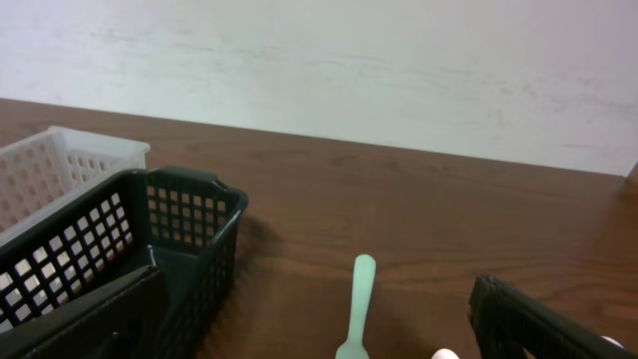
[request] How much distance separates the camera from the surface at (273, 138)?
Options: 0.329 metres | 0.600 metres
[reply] 0.600 metres
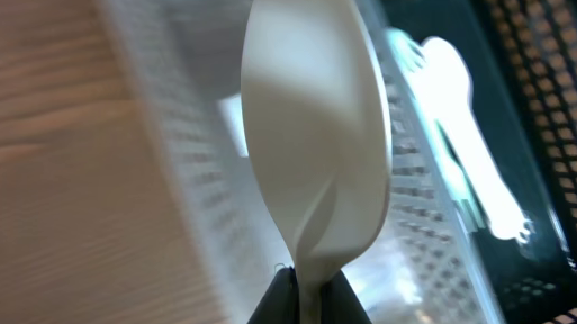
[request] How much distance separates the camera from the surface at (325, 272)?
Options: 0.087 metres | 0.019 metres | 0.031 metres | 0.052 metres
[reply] 0.087 metres
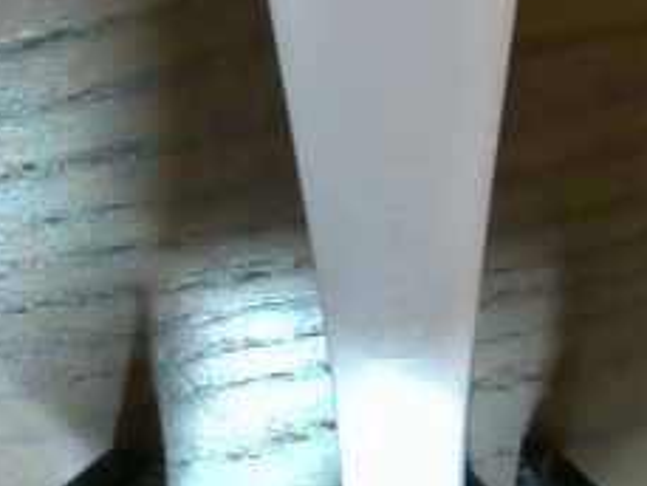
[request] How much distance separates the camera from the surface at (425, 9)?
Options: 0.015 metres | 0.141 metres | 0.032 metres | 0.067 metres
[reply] 0.067 metres
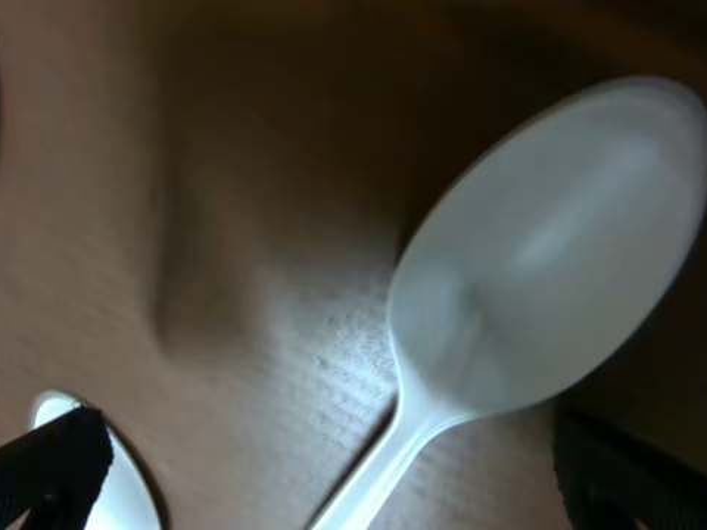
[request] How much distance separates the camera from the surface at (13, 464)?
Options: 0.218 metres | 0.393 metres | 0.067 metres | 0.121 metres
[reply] 0.067 metres
